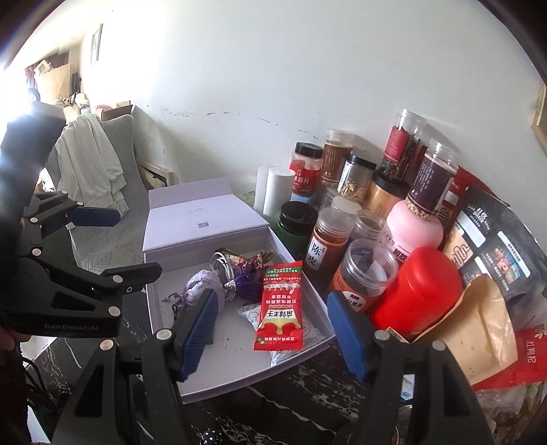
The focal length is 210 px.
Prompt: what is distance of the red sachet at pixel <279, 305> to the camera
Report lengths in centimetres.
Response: 27.4

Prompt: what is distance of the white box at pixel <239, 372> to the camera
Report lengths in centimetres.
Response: 23.7

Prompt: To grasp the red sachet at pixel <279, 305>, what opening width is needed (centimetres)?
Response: 5.8

